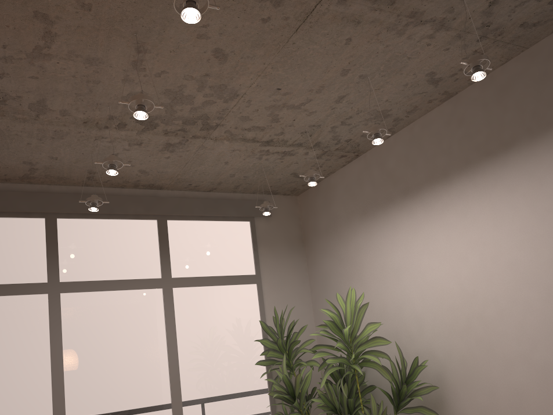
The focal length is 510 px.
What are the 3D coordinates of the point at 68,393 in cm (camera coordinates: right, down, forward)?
(-179, 160, 426)

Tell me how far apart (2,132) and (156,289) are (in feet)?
6.38

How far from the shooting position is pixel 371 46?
3205 mm

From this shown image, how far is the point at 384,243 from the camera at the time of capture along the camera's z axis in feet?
15.1

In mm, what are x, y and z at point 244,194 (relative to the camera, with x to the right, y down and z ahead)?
(-356, -142, 5659)

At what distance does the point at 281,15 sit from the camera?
9.26ft

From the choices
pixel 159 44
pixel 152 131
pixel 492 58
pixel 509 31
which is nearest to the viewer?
pixel 159 44

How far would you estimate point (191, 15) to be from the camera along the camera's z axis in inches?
78.2

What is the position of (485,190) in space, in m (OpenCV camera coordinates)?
(1.48, -0.12, 3.67)

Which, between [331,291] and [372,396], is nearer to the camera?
[372,396]

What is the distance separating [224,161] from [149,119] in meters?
1.06

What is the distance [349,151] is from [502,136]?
1510 mm

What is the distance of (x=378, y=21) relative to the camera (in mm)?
2973

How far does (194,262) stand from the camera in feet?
16.9

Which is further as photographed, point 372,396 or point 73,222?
point 73,222

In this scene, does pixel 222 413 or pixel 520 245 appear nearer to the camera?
pixel 520 245

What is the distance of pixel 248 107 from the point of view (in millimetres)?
3761

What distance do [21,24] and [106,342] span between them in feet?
9.36

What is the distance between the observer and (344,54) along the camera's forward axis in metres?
3.25

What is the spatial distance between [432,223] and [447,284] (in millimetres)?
505

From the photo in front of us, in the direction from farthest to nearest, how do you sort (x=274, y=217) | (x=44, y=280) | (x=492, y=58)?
(x=274, y=217) > (x=44, y=280) > (x=492, y=58)

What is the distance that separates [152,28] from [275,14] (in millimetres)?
652

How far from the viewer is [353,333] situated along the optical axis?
3.89 metres
